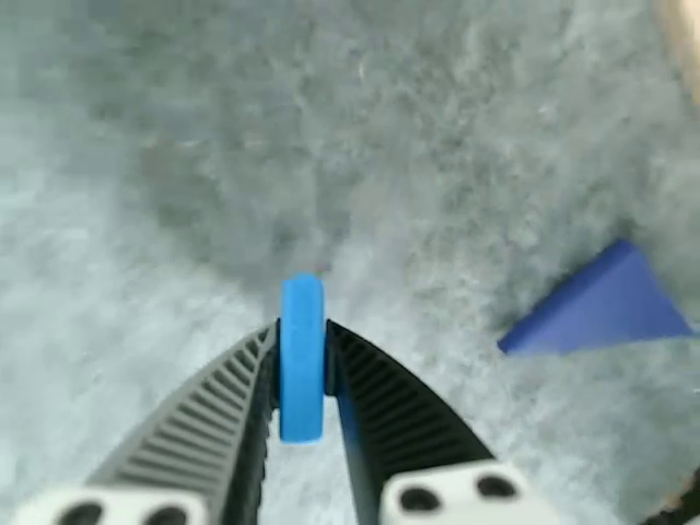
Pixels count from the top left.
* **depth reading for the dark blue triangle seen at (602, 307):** 14.8 centimetres.
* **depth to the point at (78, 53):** 10.3 centimetres.
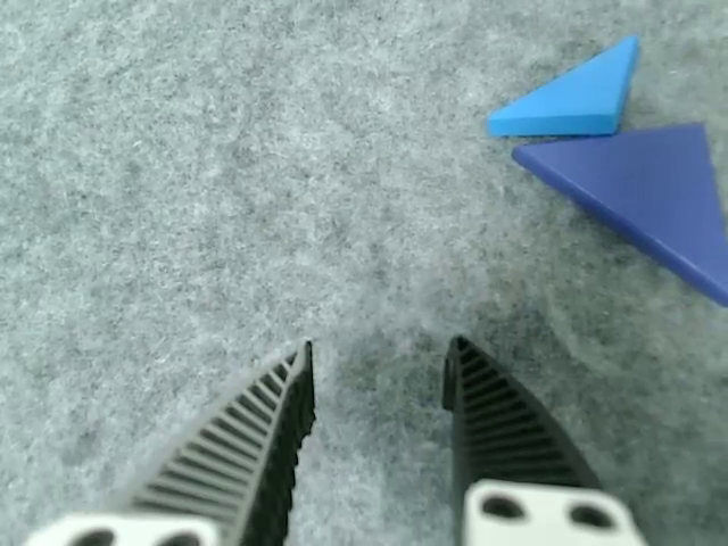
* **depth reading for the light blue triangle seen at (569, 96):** 14.0 centimetres.
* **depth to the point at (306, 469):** 15.3 centimetres.
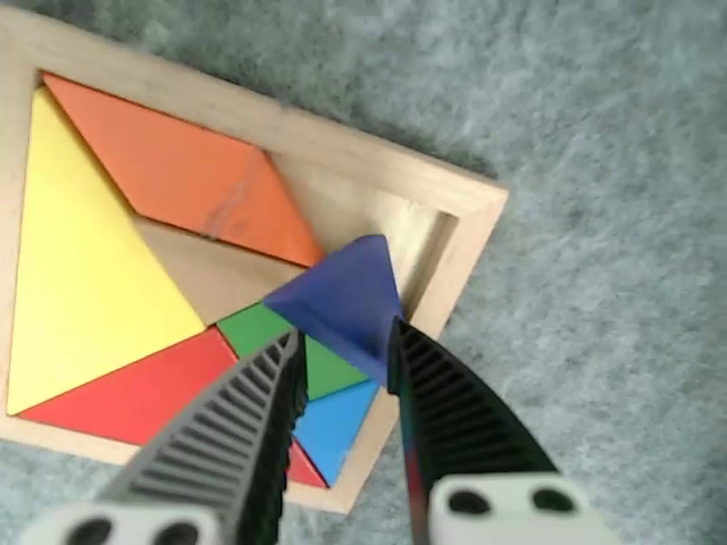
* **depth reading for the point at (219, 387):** 10.0 centimetres.
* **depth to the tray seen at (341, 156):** 11.5 centimetres.
